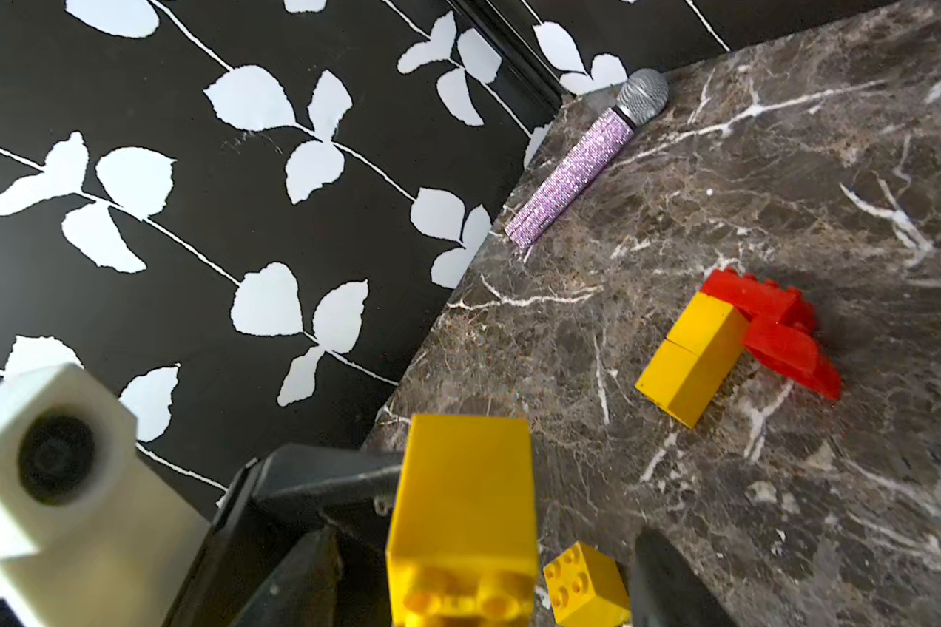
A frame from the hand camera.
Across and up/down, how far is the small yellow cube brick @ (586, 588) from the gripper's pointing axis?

6.4 cm to the right, 20.0 cm down

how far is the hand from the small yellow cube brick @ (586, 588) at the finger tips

About 24.2 cm

